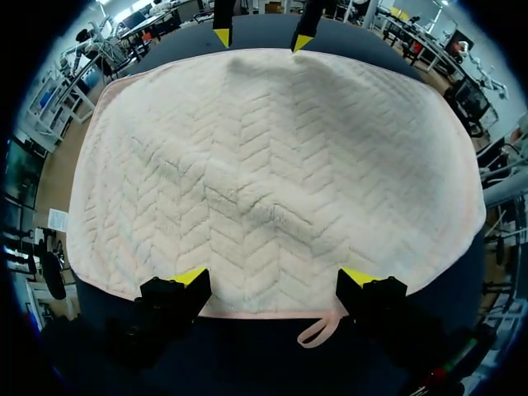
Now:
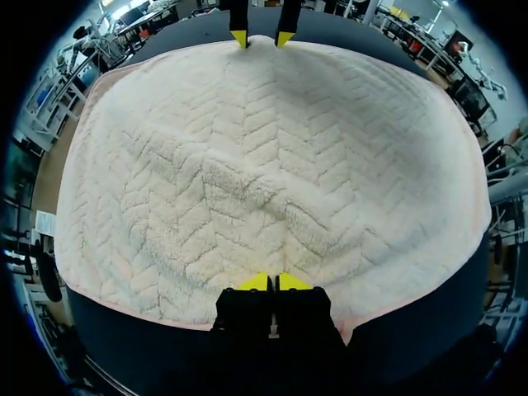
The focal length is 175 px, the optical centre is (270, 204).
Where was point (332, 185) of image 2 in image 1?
[316, 187]
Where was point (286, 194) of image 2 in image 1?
[274, 196]
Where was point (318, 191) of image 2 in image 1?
[303, 193]
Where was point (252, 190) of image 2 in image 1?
[244, 193]
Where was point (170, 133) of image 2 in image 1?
[176, 142]
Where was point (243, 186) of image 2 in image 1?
[237, 190]
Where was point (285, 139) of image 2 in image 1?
[275, 147]
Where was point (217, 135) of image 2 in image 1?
[217, 145]
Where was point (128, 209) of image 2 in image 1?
[139, 207]
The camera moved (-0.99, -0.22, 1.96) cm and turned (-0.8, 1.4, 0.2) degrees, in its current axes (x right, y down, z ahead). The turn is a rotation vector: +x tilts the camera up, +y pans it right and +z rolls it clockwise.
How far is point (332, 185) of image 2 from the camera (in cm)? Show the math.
Same point in image 1: (316, 187)
Lens distortion: small
Corrected for the turn = (316, 187) rotated by (0.8, -1.4, -0.2) degrees = (311, 184)
Shift in x = 311 - 332 = -21 px
Pixels from centre = 311 - 270 = 41 px
Depth = (focal length * move right - pixels from centre * move ahead) / shift = (175 * (-0.99) - 41 * 1.96) / (-21) = (-173.25 - 80.36) / (-21) = -253.61 / (-21) = 12.1 cm
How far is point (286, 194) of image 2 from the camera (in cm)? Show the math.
Same point in image 1: (274, 196)
Lens distortion: small
Corrected for the turn = (274, 196) rotated by (0.8, -1.4, -0.2) degrees = (270, 194)
Shift in x = 270 - 286 = -16 px
Pixels from centre = 270 - 270 = 0 px
Depth = (focal length * move right - pixels from centre * move ahead) / shift = (175 * (-0.99) - 0 * 1.96) / (-16) = (-173.25 - 0) / (-16) = -173.25 / (-16) = 10.8 cm
